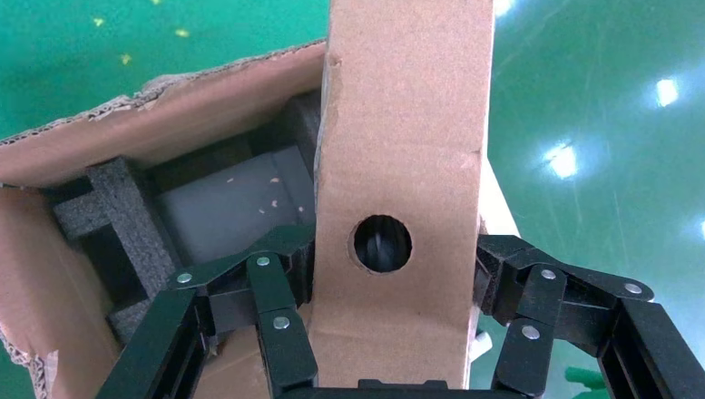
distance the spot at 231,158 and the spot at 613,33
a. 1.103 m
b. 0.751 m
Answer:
b. 0.751 m
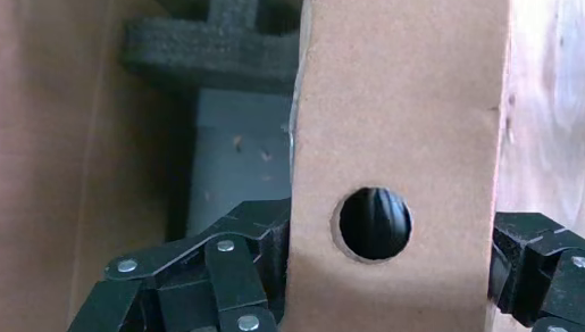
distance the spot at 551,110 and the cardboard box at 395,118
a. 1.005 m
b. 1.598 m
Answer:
a. 1.005 m
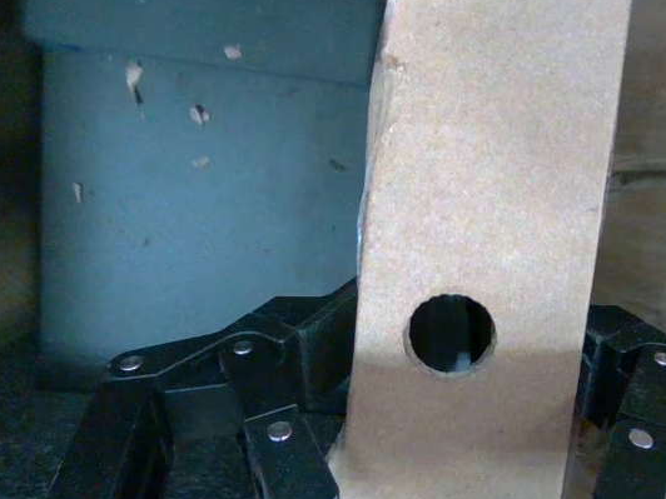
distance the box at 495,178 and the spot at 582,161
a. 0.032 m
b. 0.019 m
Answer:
b. 0.019 m
